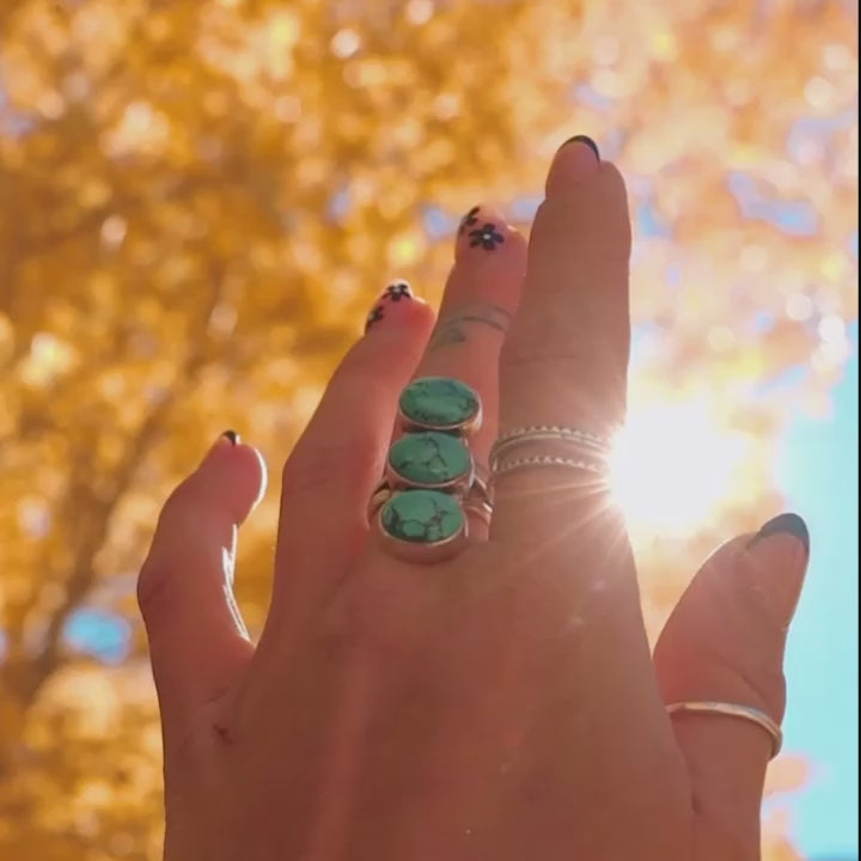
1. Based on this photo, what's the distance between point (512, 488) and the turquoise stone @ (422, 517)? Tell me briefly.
Just about 1.5 centimeters.
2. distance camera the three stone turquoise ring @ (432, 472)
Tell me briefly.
Around 25.4 centimeters.
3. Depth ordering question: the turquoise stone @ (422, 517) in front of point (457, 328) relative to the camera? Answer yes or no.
yes
